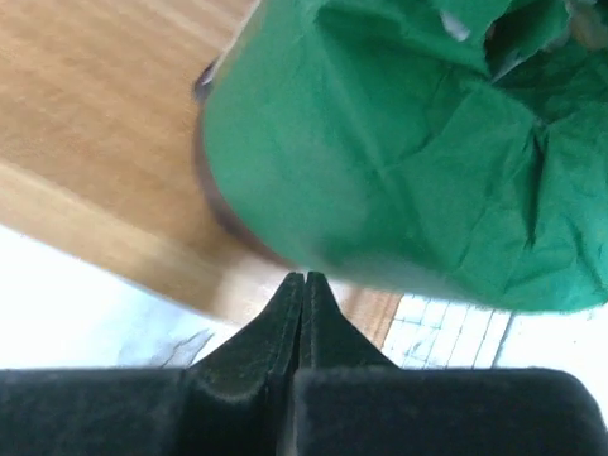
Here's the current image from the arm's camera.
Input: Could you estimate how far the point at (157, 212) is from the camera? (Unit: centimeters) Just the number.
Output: 19
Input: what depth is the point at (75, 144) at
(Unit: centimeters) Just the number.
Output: 18
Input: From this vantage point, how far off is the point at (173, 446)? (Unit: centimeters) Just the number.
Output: 3
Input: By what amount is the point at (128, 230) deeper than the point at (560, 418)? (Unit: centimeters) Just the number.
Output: 15
